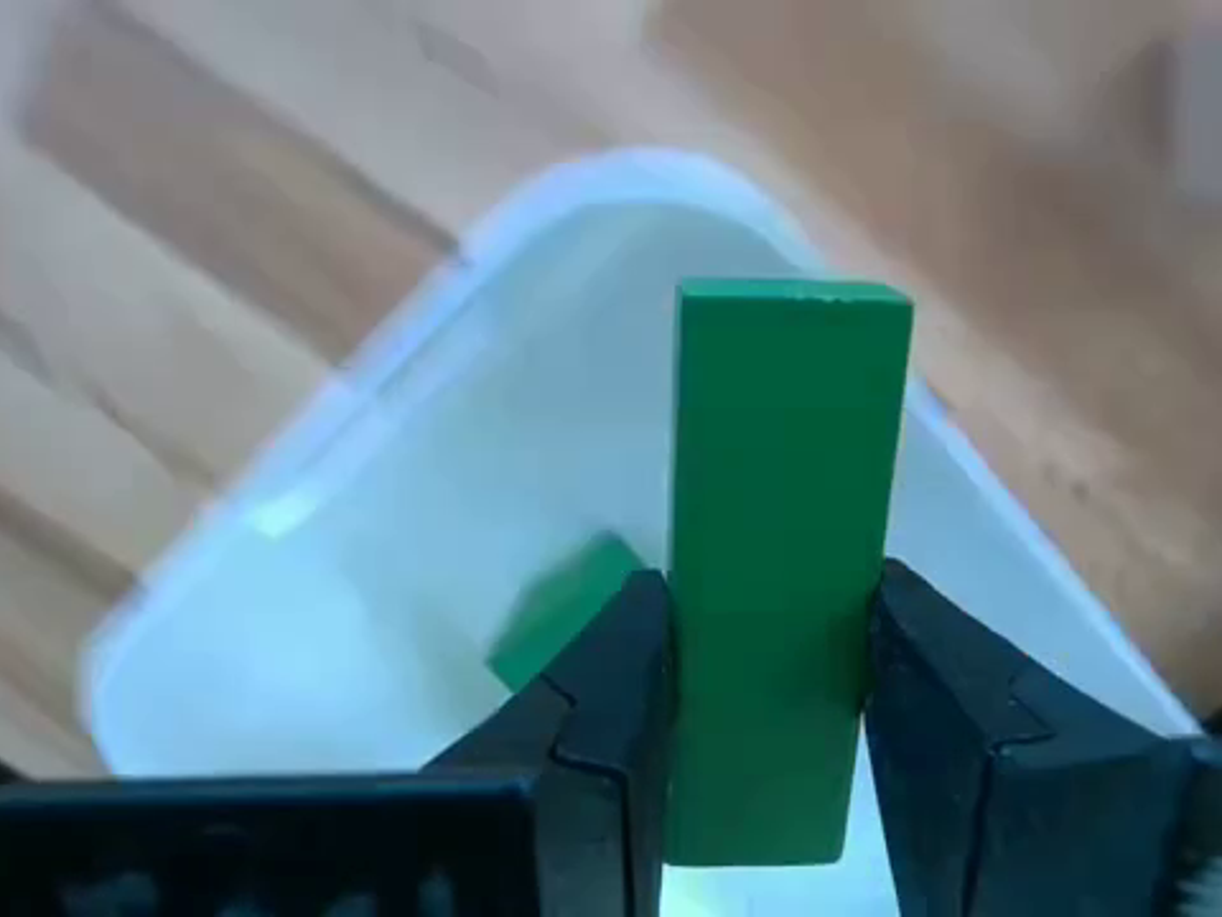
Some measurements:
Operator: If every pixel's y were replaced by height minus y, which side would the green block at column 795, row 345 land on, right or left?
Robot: right
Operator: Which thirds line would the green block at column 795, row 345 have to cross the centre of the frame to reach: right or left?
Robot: left
